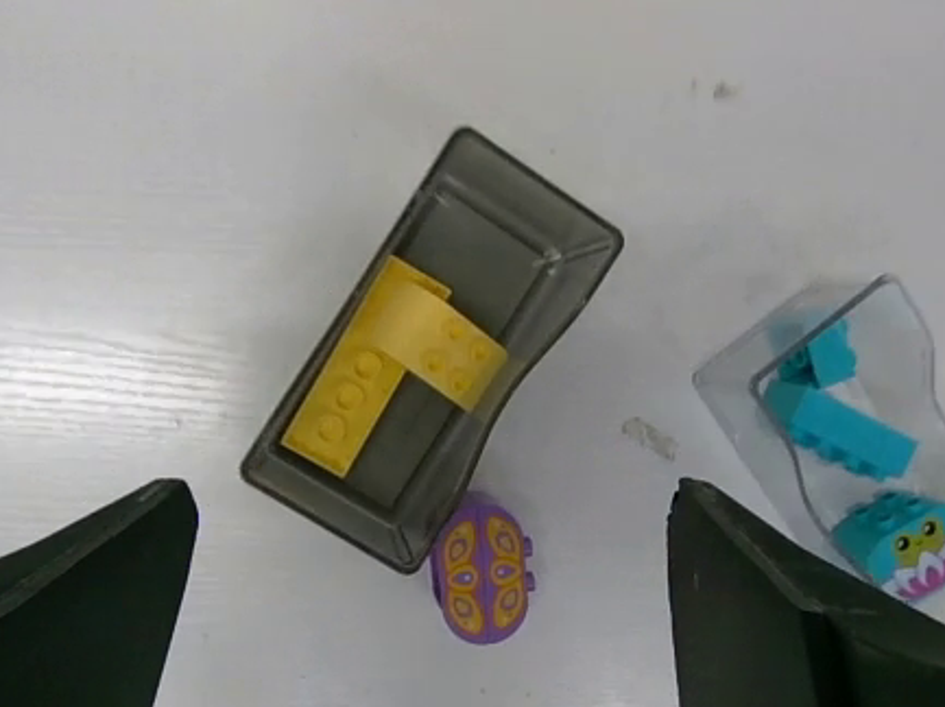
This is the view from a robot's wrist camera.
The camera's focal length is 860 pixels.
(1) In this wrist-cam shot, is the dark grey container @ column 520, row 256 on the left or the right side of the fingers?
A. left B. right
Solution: B. right
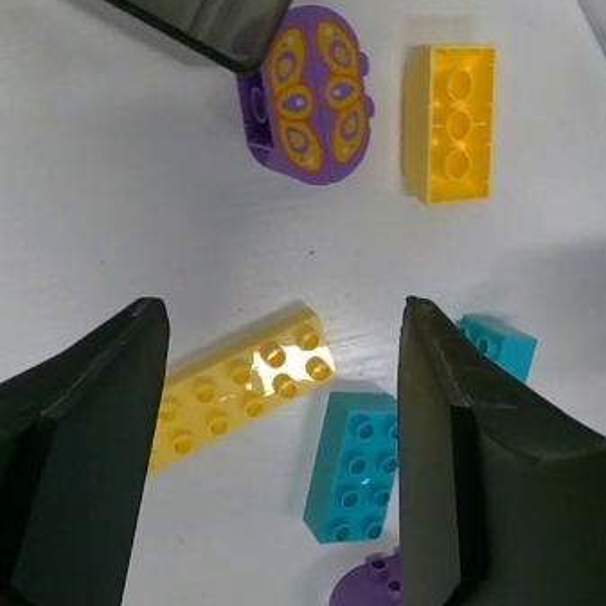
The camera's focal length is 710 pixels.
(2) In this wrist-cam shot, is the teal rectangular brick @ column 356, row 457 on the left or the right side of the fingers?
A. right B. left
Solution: A. right
